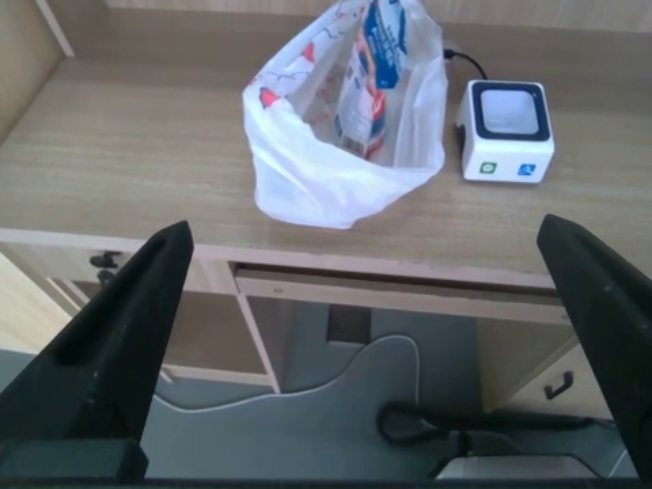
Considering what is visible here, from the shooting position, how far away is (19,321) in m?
0.85

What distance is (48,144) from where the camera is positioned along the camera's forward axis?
0.56m

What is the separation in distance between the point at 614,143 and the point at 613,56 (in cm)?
19.3

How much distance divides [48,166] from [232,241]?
26.0cm

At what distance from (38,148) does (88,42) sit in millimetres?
228

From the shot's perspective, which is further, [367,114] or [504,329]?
[504,329]

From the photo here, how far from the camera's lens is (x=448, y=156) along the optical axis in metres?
0.56

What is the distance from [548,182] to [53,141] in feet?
1.99

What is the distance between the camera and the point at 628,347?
0.09 m

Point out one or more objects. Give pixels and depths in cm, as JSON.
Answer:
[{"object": "bag", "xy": [322, 150], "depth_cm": 41.8}]

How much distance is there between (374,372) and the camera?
109.3 centimetres

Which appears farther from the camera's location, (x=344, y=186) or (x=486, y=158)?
(x=486, y=158)

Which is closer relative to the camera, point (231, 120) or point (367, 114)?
point (367, 114)

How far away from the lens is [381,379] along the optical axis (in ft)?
3.56

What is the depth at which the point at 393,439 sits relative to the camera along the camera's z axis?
995mm

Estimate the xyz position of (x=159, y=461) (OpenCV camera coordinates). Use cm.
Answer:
(-36.8, 47.8, 98.5)

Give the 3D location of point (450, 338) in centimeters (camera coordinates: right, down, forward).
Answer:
(31.1, 23.9, 114.4)

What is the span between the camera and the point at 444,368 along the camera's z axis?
1.10 m
